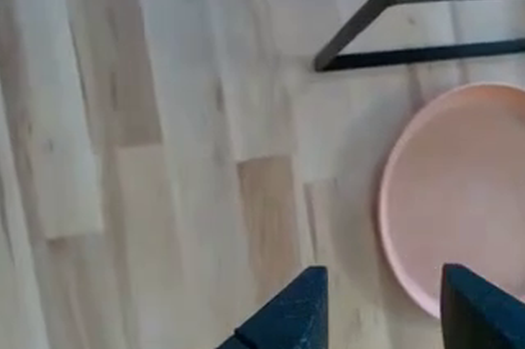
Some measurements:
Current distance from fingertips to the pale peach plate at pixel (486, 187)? Around 33.0 centimetres.
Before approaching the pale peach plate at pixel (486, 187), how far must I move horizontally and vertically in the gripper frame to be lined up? 10.6 centimetres right, then 8.4 centimetres down.
